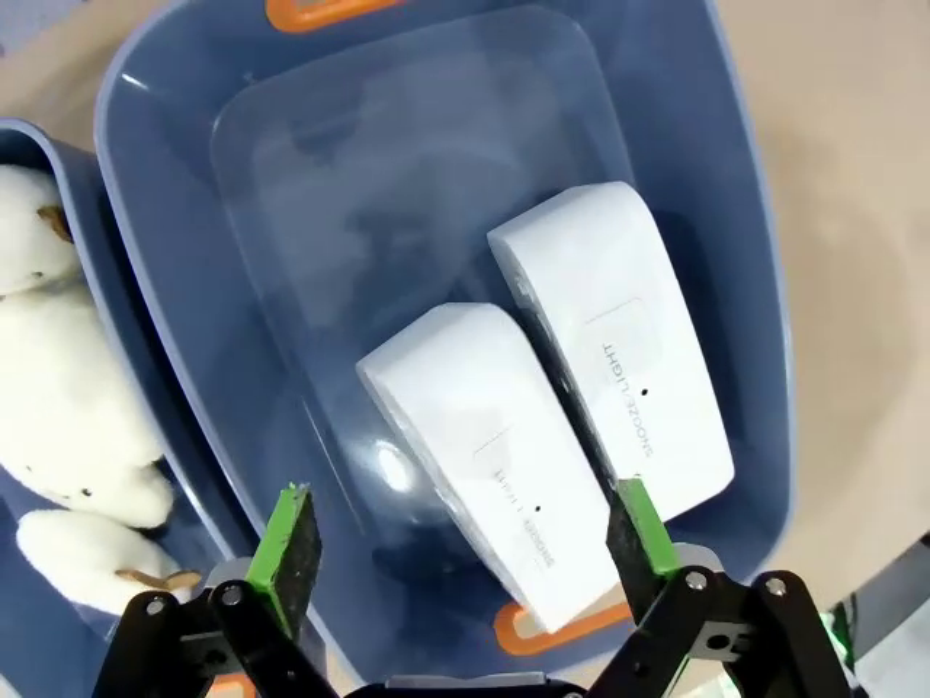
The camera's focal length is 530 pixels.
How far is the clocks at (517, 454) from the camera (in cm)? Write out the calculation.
Actual size ≈ 5.2 cm
Edges: (445, 503), (567, 421)
Size in the image = sqrt((567 - 445)^2 + (503 - 421)^2) = 147 px
Distance from the camera = focal length * actual size / size in the image = 530 * 5.2 / 147 = 18.7 cm
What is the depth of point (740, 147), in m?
0.154
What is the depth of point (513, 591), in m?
0.193
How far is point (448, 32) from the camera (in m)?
0.204
